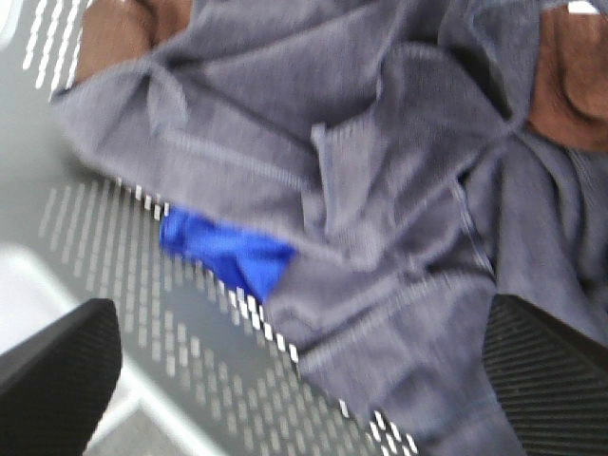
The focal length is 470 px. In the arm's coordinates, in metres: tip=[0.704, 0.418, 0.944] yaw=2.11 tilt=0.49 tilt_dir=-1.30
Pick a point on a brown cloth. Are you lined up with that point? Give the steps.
Brown cloth: pixel (574, 86)
Going straight down, the gripper lands at: (429, 206)
Offset right in the picture ≈ 0.059 m
Offset up in the picture ≈ 0.064 m
Picture right, in the arm's axes = (cos(yaw), sin(yaw)) = (cos(2.11), sin(2.11)) = (-0.513, 0.858)
Picture up, in the arm's axes = (-sin(yaw), cos(yaw)) = (-0.858, -0.513)
Move = offset right * picture right + offset up * picture up = 0.059 * (-0.513, 0.858) + 0.064 * (-0.858, -0.513) = (-0.085, 0.018) m
New position = tip + move = (0.704, 0.418) + (-0.085, 0.018) = (0.619, 0.436) m
Distance to move = sqrt((-0.085)^2 + 0.018^2) = 0.087 m
Lined up (within 0.02 m)? 0.087 >= 0.02, so no
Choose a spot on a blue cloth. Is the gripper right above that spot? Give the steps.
Blue cloth: pixel (227, 252)
Going straight down, the gripper lands at: (429, 206)
Offset right in the picture ≈ -0.117 m
Offset up in the picture ≈ -0.040 m
Picture right, in the arm's axes = (cos(yaw), sin(yaw)) = (cos(2.11), sin(2.11)) = (-0.513, 0.858)
Picture up, in the arm's axes = (-sin(yaw), cos(yaw)) = (-0.858, -0.513)
Move = offset right * picture right + offset up * picture up = -0.117 * (-0.513, 0.858) + (-0.040) * (-0.858, -0.513) = (0.094, -0.080) m
New position = tip + move = (0.704, 0.418) + (0.094, -0.080) = (0.798, 0.338) m
Distance to move = sqrt(0.094^2 + (-0.080)^2) = 0.123 m
Lined up (within 0.02 m)? 0.123 >= 0.02, so no
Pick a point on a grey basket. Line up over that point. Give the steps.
Grey basket: pixel (95, 248)
Going straight down, the gripper lands at: (429, 206)
Offset right in the picture ≈ -0.172 m
Offset up in the picture ≈ -0.031 m
Picture right, in the arm's axes = (cos(yaw), sin(yaw)) = (cos(2.11), sin(2.11)) = (-0.513, 0.858)
Picture up, in the arm's axes = (-sin(yaw), cos(yaw)) = (-0.858, -0.513)
Move = offset right * picture right + offset up * picture up = -0.172 * (-0.513, 0.858) + (-0.031) * (-0.858, -0.513) = (0.115, -0.132) m
New position = tip + move = (0.704, 0.418) + (0.115, -0.132) = (0.819, 0.286) m
Distance to move = sqrt(0.115^2 + (-0.132)^2) = 0.175 m
Already lined up (within 0.02 m)? 0.175 >= 0.02, so no
